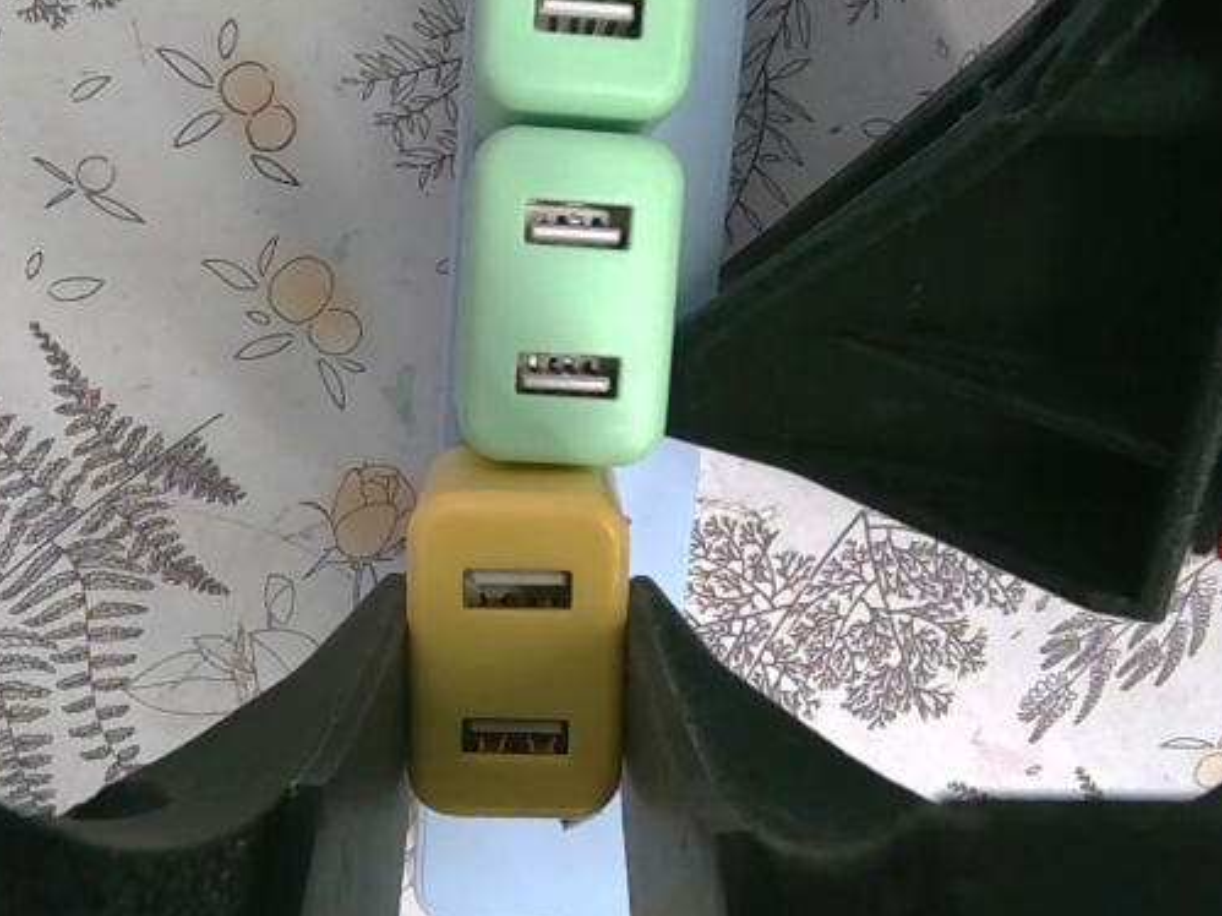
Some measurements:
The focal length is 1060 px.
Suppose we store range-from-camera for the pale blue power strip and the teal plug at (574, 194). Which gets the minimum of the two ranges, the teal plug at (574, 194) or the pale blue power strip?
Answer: the teal plug
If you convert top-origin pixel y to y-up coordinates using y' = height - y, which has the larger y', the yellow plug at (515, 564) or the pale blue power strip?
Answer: the yellow plug
